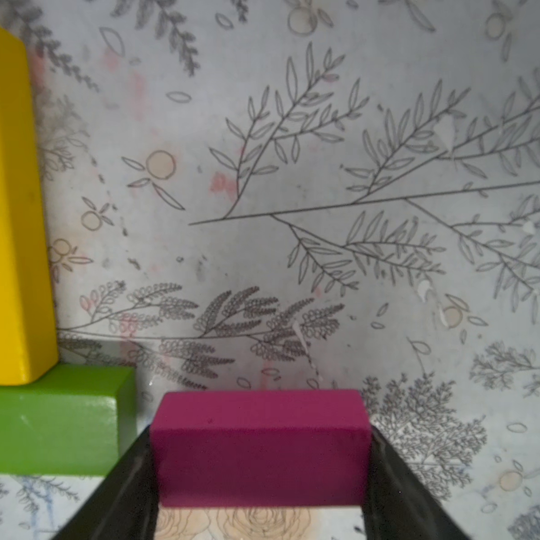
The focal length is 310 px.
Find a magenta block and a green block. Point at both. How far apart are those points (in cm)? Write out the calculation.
Magenta block: pixel (257, 448), depth ≈ 8.1 cm
Green block: pixel (58, 425), depth ≈ 9.3 cm
Gap in the image plane ≈ 6.1 cm
Depth gap = 9.3 − 8.1 = 1.2 cm
Distance = √(gap in the image plane² + depth gap²) = √(6.1² + 1.2²) = 6.2 cm
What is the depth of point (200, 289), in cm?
10.1
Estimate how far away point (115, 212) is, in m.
0.095
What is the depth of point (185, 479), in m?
0.083
